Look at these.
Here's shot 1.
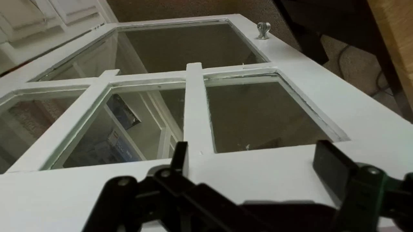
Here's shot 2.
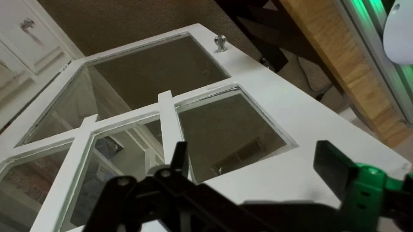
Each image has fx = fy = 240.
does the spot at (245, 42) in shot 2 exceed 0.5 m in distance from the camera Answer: Yes
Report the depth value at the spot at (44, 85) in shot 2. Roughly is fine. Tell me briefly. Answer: Looks like 0.67 m.
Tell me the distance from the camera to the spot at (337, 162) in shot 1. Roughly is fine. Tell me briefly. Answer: About 0.13 m.
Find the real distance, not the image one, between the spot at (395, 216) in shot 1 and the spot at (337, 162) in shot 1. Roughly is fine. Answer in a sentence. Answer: I'd say 0.03 m.
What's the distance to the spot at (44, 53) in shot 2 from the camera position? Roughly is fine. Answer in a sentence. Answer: The spot at (44, 53) in shot 2 sits about 0.73 m away.
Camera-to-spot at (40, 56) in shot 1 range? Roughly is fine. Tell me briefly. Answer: Roughly 0.51 m from the viewpoint.
